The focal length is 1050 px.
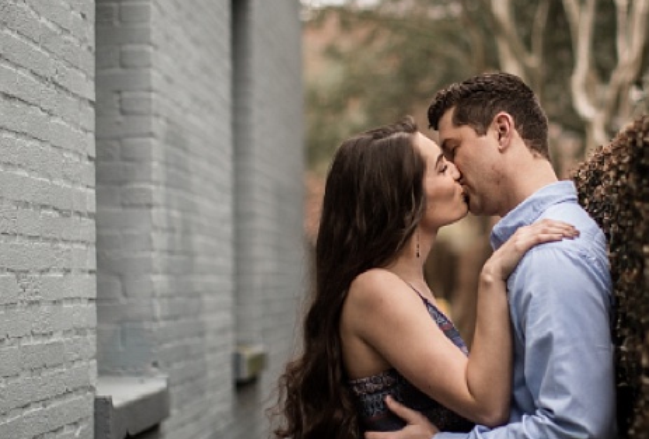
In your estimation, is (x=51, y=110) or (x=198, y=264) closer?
(x=51, y=110)

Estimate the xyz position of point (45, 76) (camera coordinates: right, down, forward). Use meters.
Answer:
(-0.87, -0.45, 3.34)

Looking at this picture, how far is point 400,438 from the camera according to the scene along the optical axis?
2965 millimetres

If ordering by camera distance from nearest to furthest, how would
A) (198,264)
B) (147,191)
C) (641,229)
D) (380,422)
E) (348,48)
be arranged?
1. (641,229)
2. (380,422)
3. (147,191)
4. (198,264)
5. (348,48)

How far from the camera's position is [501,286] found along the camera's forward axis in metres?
2.70

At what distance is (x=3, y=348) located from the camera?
2964mm

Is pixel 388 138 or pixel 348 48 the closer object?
pixel 388 138

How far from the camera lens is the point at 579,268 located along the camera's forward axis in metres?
2.55

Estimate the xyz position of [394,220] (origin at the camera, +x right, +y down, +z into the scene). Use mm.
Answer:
(210, 4, 3136)

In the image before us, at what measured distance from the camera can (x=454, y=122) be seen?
10.6ft

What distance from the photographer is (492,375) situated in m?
2.68

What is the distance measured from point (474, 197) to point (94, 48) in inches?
69.0

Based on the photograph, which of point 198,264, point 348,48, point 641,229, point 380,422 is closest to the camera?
point 641,229

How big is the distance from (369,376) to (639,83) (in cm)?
631

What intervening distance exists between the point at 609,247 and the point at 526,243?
0.23 meters

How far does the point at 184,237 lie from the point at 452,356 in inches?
92.9

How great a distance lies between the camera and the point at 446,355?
284 centimetres

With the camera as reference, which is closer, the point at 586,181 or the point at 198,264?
the point at 586,181

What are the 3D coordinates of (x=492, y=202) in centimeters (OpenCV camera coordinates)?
(52, -5, 321)

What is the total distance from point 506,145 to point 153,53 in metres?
1.89

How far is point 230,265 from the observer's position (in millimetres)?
6058

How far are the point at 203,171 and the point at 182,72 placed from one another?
595 millimetres

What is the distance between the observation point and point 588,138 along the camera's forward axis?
10.2 m
